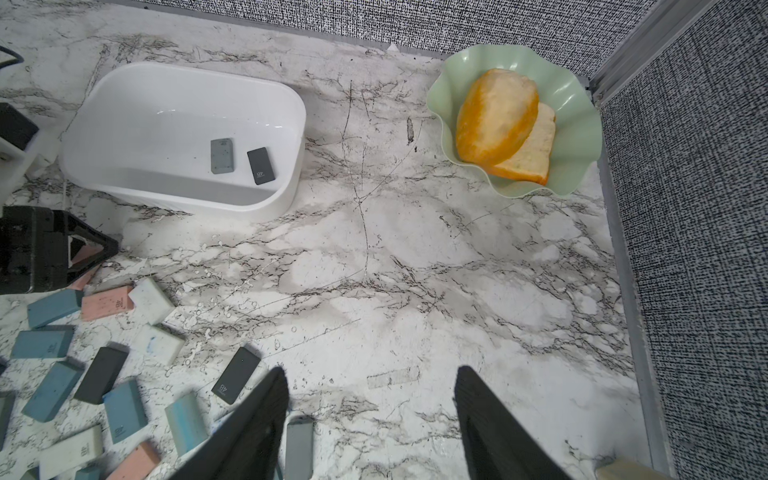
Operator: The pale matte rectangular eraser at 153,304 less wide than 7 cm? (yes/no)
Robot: yes
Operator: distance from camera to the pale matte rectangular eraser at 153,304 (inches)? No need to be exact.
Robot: About 12 in from the camera.
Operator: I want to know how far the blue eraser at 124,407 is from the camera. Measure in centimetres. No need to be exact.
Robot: The depth is 26 cm.
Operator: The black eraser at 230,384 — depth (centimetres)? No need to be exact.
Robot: About 27 cm.
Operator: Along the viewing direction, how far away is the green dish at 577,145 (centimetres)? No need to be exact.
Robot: Approximately 35 cm.
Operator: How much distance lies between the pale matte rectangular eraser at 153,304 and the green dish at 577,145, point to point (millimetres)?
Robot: 543 mm or so.
